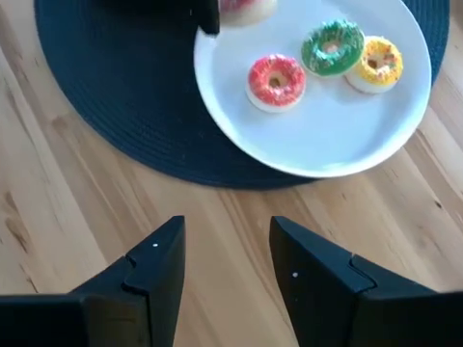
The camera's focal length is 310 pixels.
**Across, is the green donut at [331, 51] bigger than 20 mm? Answer yes or no.**
Yes

**Estimate the camera's range to the green donut at [331, 51]. (in millimetres)**
251 mm

**How far is it from the white plate at [346, 128] over to the green donut at [331, 51] (millimetres)?**
64 mm

